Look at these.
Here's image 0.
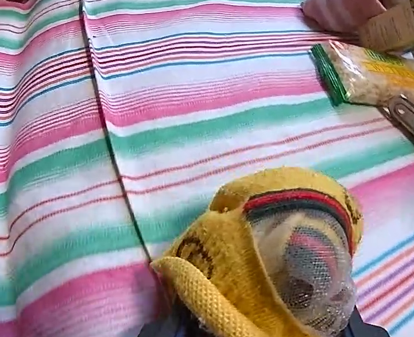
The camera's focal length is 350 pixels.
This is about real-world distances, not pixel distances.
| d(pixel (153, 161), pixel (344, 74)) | 13.4 centimeters |
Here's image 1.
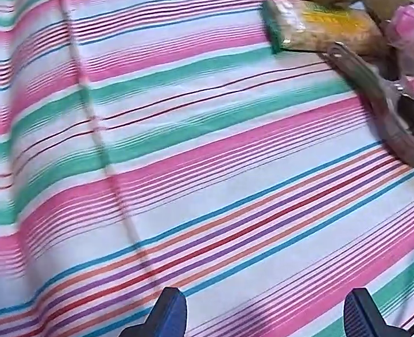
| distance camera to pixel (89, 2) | 25.1 centimeters |
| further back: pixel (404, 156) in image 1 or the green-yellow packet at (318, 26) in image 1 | the green-yellow packet at (318, 26) in image 1 |
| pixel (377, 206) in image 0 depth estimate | 16.4 centimeters |
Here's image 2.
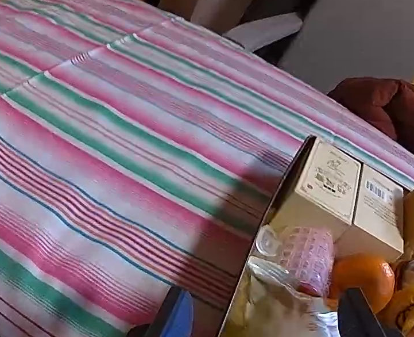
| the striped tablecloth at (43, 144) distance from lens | 27.1 centimeters |
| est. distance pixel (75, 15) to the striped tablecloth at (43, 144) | 30.6 centimeters |
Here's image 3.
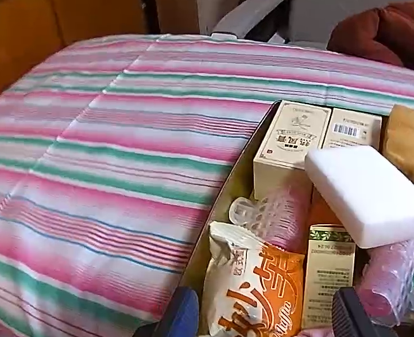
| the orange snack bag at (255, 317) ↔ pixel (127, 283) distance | 12.8 centimeters |
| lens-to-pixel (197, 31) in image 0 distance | 23.2 centimeters |
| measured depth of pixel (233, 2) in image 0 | 26.8 centimeters |
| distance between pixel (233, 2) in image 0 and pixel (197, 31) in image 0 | 6.1 centimeters |
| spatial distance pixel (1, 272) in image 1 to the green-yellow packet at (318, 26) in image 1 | 26.3 centimeters |
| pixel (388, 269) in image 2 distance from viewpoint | 21.4 centimeters |
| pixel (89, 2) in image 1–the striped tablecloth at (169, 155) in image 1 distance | 15.9 centimeters |
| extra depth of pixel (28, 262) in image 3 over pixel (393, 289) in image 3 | 12.4 centimeters |
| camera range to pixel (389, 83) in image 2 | 49.1 centimeters |
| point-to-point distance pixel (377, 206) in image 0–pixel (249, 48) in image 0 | 13.5 centimeters |
